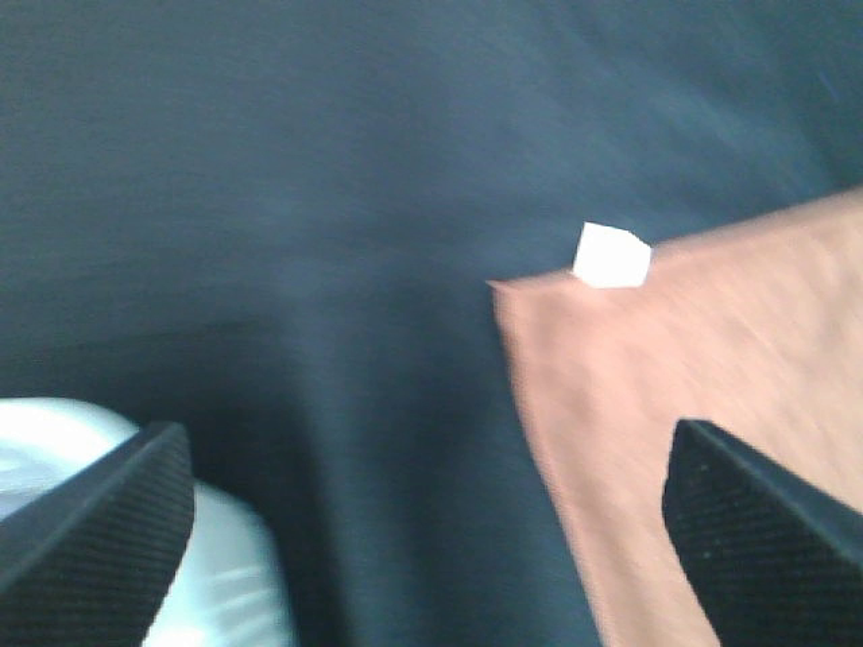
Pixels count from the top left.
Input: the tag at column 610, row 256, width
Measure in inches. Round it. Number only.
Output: 2
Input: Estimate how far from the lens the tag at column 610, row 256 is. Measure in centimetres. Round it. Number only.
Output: 42
